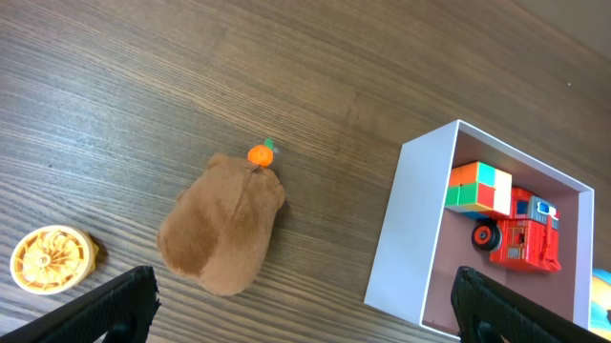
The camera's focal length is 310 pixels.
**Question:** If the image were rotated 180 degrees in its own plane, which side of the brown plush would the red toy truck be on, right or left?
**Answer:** left

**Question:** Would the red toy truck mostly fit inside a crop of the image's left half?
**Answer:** no

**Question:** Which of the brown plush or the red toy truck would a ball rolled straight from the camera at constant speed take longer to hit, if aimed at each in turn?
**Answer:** the red toy truck

